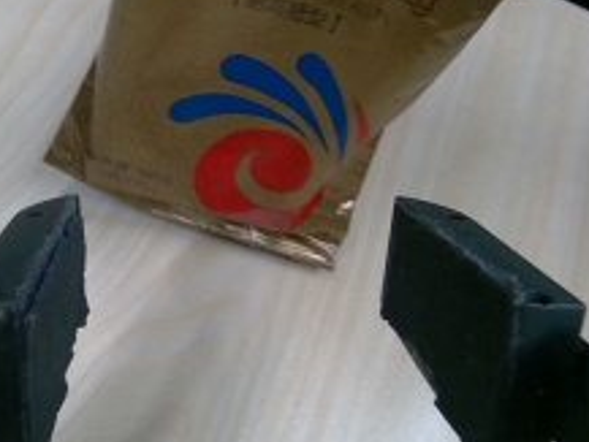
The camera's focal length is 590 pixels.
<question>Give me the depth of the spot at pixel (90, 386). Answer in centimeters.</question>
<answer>Approximately 15.0 centimeters.</answer>
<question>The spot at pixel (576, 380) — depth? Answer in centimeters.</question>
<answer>That's 7.6 centimeters.</answer>
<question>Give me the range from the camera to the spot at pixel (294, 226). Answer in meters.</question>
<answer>I'd say 0.188 meters.</answer>
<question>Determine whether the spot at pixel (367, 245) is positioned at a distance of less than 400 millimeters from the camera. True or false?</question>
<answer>True</answer>
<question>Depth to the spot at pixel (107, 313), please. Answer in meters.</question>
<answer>0.163 meters or so.</answer>
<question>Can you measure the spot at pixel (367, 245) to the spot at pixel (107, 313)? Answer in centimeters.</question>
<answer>9.1 centimeters</answer>
